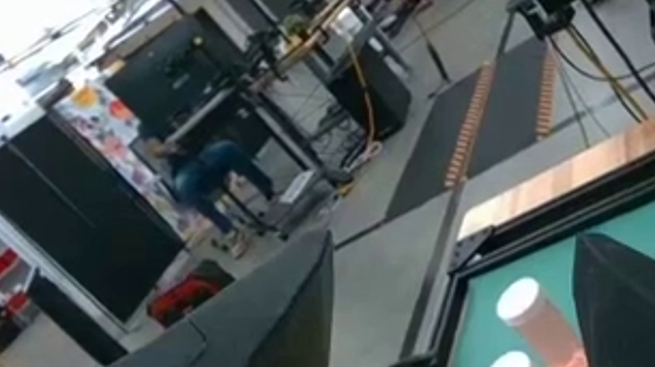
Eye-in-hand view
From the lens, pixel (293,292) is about 0.08 metres away.
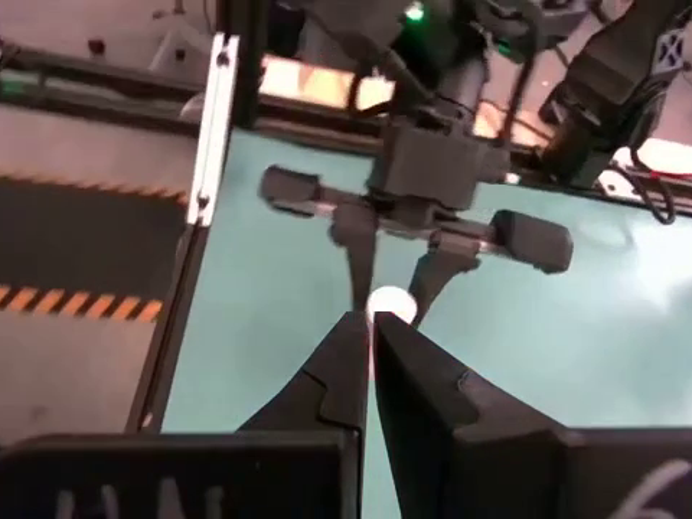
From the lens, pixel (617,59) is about 0.41 metres away.
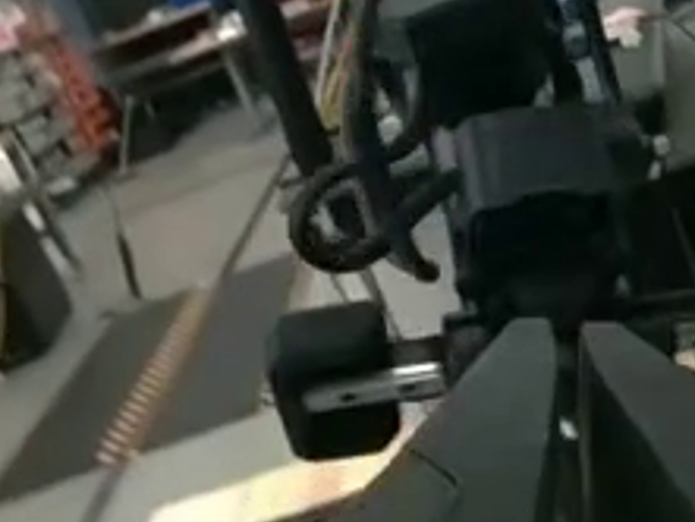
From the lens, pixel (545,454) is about 0.07 metres away.
